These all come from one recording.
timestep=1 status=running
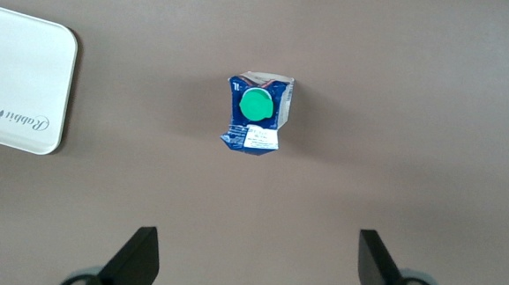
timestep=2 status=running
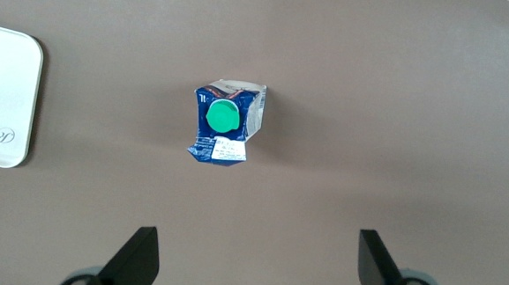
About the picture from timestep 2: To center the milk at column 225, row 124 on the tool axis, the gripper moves 0.048m left and 0.027m up.
